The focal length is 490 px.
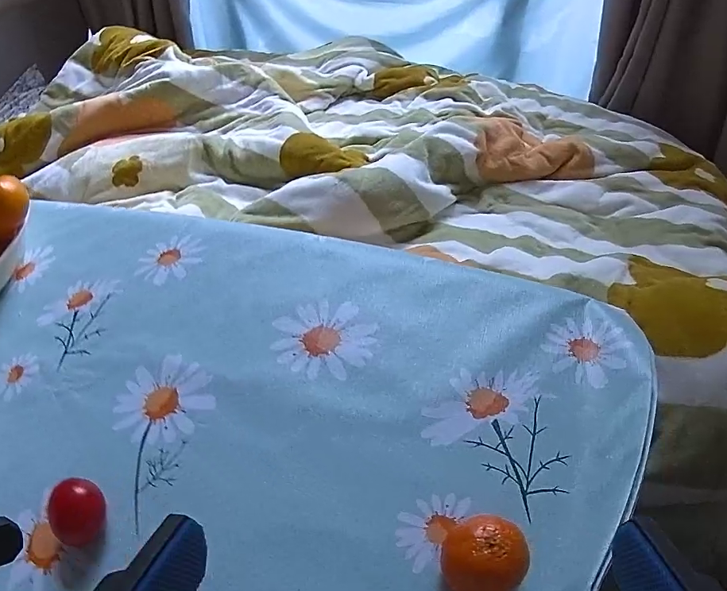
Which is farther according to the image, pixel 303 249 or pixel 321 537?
pixel 303 249

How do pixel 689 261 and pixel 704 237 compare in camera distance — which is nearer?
pixel 689 261

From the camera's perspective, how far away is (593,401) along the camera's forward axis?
23.5 cm

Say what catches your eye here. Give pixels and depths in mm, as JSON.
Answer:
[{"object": "mandarin", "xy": [485, 558], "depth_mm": 156}]

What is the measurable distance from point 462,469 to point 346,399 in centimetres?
6.9

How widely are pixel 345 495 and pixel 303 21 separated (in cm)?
157.9

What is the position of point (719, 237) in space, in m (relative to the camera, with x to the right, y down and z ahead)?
(0.533, -0.116, 0.599)

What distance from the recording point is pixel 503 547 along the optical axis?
157 mm

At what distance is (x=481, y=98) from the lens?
0.980 m

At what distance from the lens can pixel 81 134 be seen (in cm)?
87.1

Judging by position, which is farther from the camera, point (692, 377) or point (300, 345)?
point (692, 377)

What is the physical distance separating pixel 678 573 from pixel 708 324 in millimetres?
407

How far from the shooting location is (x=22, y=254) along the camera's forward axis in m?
0.355

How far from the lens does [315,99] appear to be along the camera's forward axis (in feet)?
3.346

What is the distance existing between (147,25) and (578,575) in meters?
1.791

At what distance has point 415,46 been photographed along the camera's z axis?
1.363m

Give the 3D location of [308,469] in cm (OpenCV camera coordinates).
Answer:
(-2.7, 8.0, 21.7)

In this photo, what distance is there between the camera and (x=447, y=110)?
0.929m
